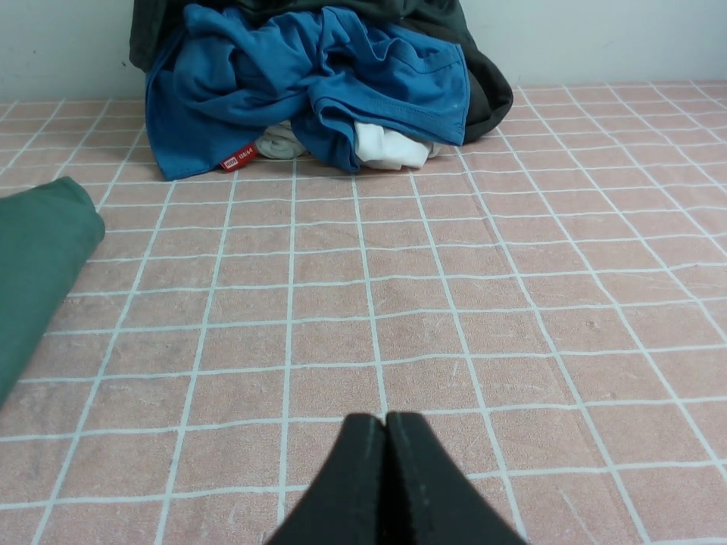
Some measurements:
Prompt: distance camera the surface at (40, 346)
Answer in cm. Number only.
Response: 38.2

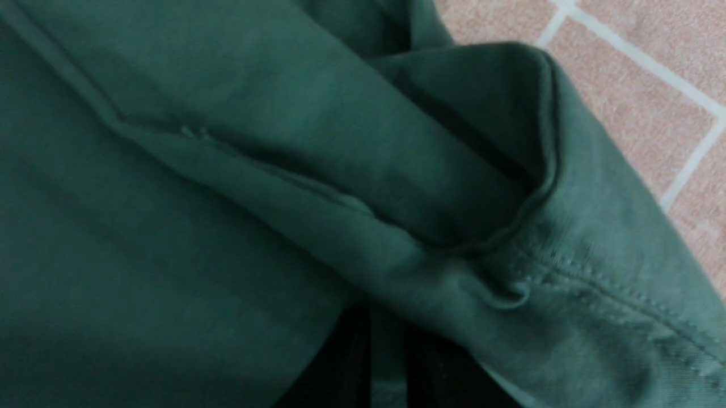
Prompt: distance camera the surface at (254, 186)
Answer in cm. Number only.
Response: 10.9

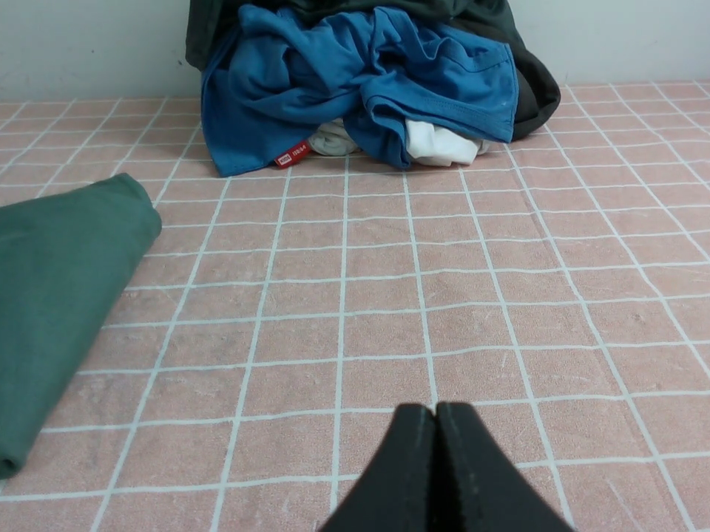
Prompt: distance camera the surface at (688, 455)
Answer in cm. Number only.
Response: 29.6

